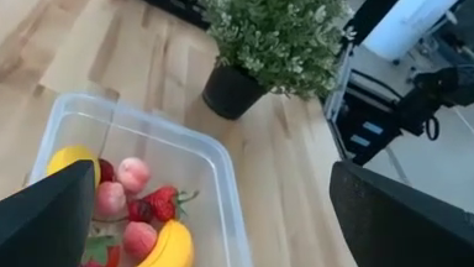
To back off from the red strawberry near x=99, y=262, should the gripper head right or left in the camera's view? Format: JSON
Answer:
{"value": "right"}
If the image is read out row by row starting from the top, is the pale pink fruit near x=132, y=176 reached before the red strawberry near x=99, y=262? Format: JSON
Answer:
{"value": "yes"}
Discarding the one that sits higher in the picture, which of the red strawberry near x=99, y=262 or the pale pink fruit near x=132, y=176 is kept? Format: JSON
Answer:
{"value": "the red strawberry"}
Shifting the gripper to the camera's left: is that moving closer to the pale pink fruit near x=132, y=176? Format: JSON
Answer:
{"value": "yes"}
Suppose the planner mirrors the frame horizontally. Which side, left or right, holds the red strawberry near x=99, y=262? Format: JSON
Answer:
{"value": "right"}
